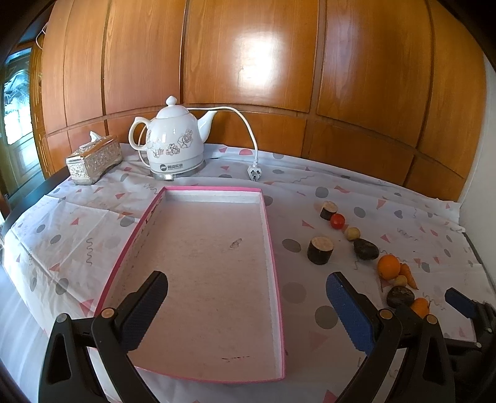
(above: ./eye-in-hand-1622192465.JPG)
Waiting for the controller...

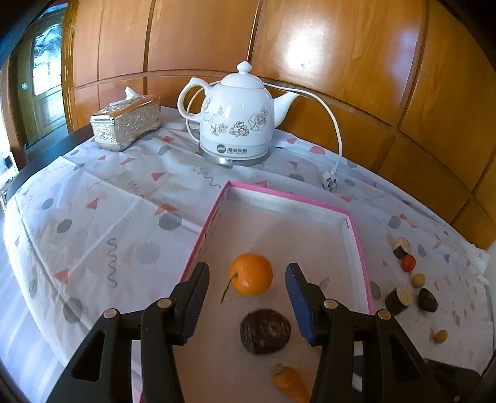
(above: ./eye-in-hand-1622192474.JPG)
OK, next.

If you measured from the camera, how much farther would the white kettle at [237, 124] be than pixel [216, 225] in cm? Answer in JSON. {"result_cm": 6.4}
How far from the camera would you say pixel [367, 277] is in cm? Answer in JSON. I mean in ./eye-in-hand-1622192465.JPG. {"result_cm": 23.4}
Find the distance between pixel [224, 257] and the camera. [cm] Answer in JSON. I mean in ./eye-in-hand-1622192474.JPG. {"result_cm": 20.4}
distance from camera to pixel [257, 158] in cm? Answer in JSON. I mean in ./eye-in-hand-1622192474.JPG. {"result_cm": 36.5}
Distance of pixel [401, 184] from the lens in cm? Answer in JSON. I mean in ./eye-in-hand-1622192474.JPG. {"result_cm": 39.0}
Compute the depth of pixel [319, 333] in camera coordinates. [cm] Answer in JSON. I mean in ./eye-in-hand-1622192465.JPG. {"result_cm": 16.9}
